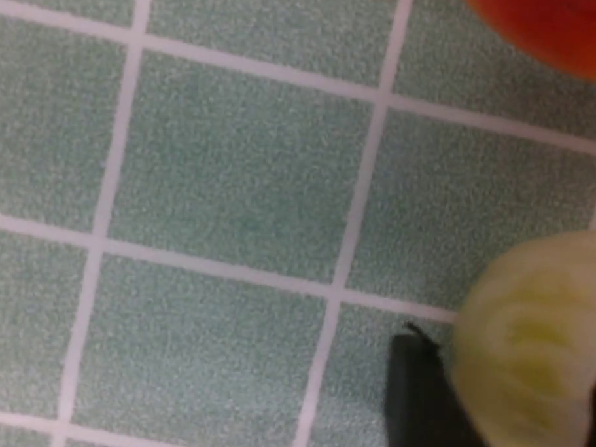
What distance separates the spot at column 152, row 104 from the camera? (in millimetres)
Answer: About 115 mm
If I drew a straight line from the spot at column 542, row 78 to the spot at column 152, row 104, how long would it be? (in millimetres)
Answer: About 78 mm
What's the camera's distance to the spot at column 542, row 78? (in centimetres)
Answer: About 12 cm
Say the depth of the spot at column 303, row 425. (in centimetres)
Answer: About 12 cm
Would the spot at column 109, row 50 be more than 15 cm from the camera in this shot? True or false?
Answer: False
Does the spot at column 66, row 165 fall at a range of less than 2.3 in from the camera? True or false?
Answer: False
